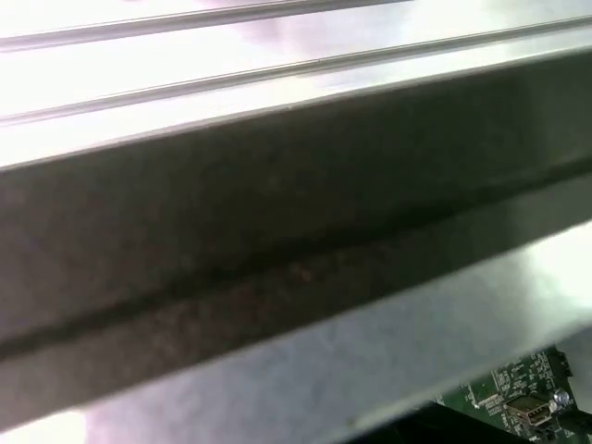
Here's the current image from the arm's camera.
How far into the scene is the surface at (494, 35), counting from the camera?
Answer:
approximately 236 millimetres
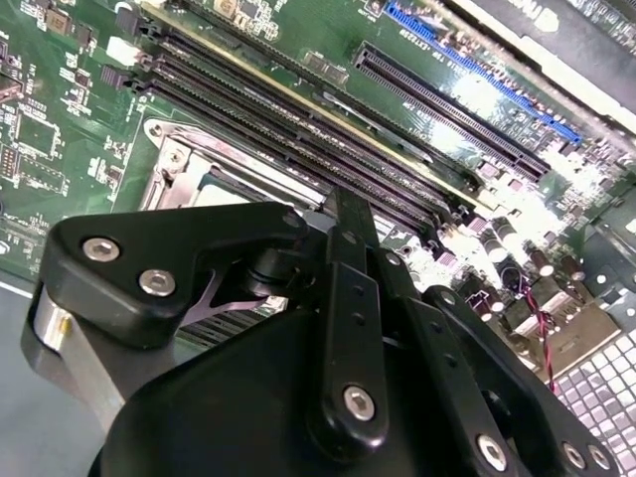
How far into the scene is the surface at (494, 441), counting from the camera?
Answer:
approximately 69 millimetres
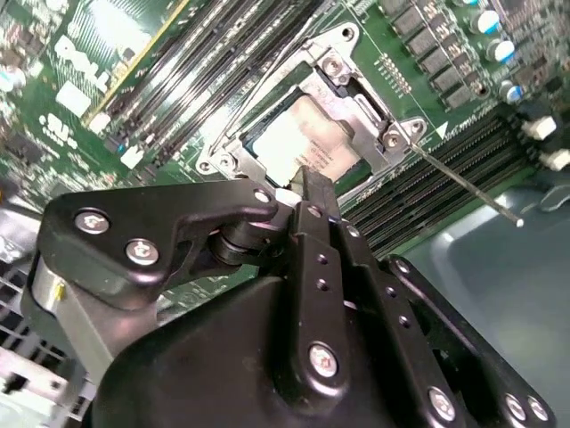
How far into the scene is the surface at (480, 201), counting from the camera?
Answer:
approximately 196 millimetres
